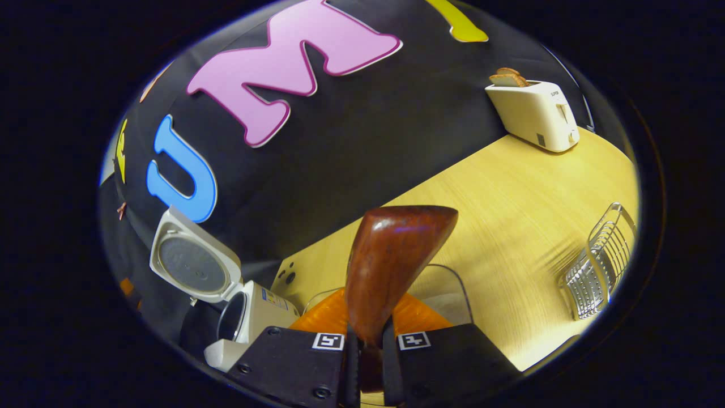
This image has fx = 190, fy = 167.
Say which is more distant from the camera: the surface at column 356, row 220 or the wooden spoon @ column 391, row 266.
surface at column 356, row 220
How far would I have to move to get from the surface at column 240, row 154 to the wooden spoon @ column 391, row 266 in a straight line (cm)? Number only.
39.8
Check: the surface at column 358, row 183 nearer than 80 centimetres to camera? Yes or no?
yes
Find which of the surface at column 372, row 93 and the surface at column 401, row 141 lies farther from the camera.
surface at column 401, row 141
Depth estimate for the surface at column 319, row 243, please. (in cm) Number only.
60.2
how far is it the surface at column 311, row 168 to the surface at column 372, row 93
(in cm) Number only.
21.8
depth of the surface at column 240, row 154
(in cm) Number only.
30.7
